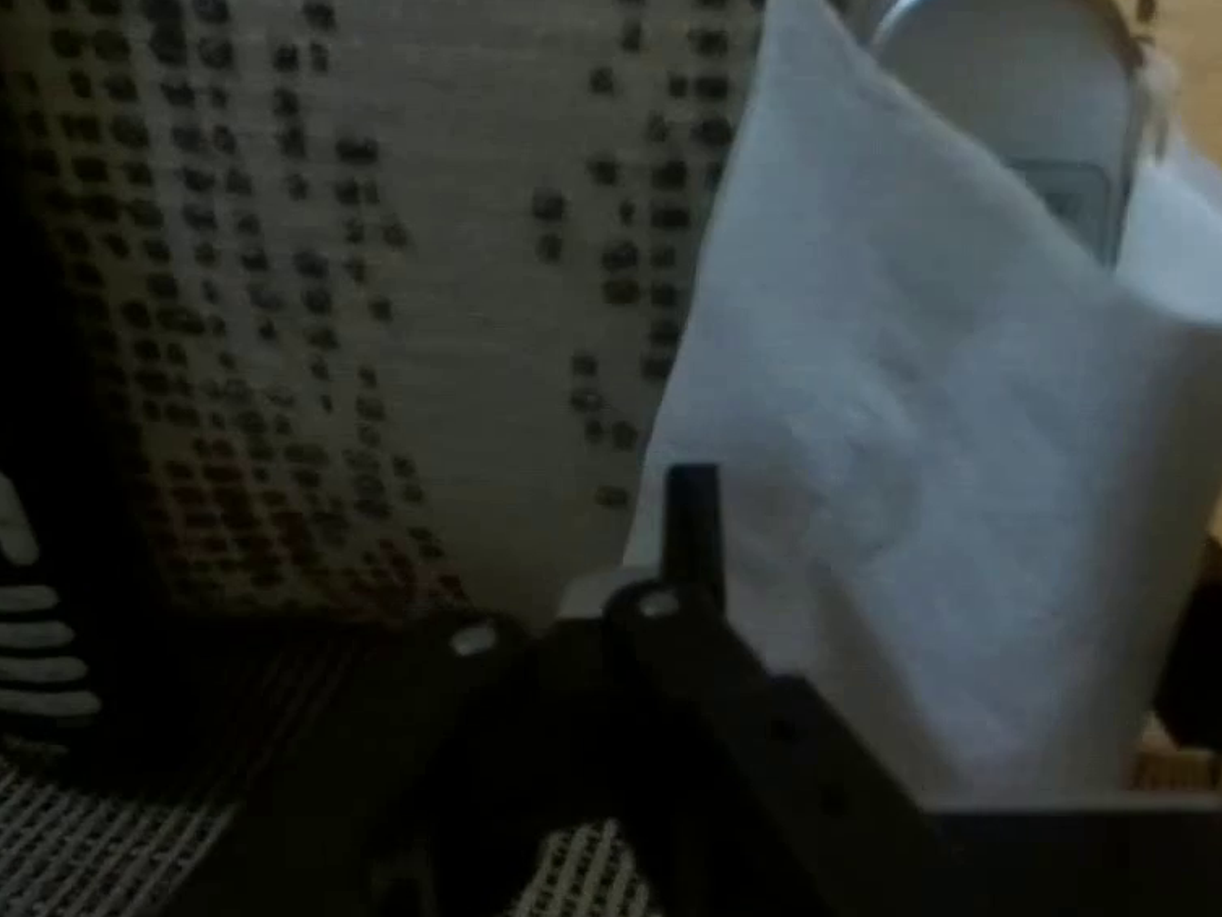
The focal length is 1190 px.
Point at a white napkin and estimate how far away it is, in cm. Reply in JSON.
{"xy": [958, 398], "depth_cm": 14.4}
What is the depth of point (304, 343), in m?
0.20
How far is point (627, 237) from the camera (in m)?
0.19
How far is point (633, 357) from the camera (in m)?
0.20
